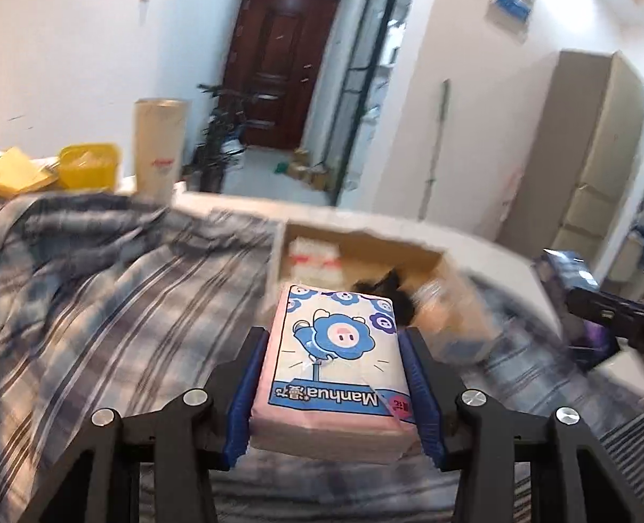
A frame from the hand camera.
Prompt: Which is further into the scene, the point at column 494, row 2 or the pink tissue pack at column 333, row 370?
Response: the point at column 494, row 2

Prompt: Which is further into the scene, the point at column 339, row 1 or the point at column 482, row 235?
Response: the point at column 339, row 1

Prompt: Which is further into the scene, the point at column 219, row 135 or the point at column 417, row 175?
Response: the point at column 219, row 135

